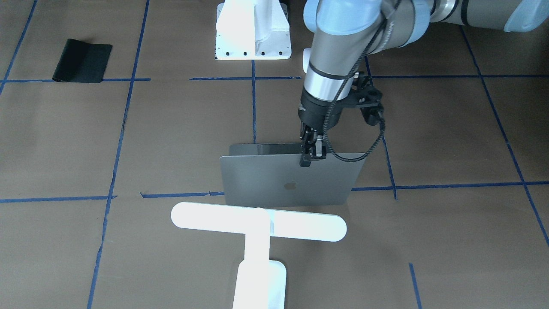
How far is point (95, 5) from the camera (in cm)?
110.5
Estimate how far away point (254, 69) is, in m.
1.014
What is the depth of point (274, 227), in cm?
46.4
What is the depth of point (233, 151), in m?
0.880
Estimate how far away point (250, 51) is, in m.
1.013
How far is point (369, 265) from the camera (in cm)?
76.5
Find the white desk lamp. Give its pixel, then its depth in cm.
(260, 284), 41.6 cm
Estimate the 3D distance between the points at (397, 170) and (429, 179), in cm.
9.6
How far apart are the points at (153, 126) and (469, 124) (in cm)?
100.6
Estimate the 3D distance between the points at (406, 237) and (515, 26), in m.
0.544
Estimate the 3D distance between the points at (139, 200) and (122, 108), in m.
0.312
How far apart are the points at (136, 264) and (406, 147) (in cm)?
83.1
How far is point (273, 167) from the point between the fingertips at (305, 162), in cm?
6.9
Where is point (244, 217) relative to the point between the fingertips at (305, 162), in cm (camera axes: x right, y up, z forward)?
-11.3, -8.4, -15.7
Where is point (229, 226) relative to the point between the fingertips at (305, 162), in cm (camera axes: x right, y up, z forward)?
-13.6, -9.8, -16.1
